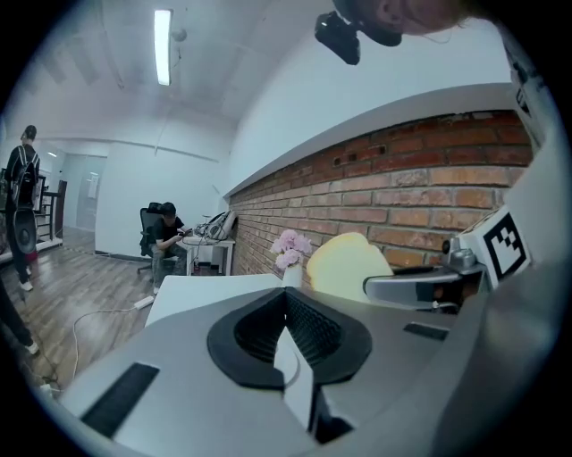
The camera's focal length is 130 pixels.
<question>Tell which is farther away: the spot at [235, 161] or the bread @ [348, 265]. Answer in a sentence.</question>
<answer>In terms of distance to the camera, between the spot at [235, 161] and the bread @ [348, 265] the larger belongs to the spot at [235, 161].</answer>
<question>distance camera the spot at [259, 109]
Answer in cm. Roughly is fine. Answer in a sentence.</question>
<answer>In camera coordinates, the spot at [259, 109] has a depth of 123 cm.</answer>
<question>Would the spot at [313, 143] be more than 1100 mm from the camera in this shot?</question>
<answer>no</answer>
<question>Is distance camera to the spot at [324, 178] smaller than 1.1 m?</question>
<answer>yes</answer>
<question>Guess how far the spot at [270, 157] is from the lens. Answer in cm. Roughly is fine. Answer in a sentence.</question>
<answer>The camera sees the spot at [270, 157] at a depth of 78 cm.</answer>
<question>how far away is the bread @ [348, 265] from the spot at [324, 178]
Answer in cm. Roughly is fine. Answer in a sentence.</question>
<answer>Going straight from the spot at [324, 178] to the bread @ [348, 265] covers 52 cm.</answer>
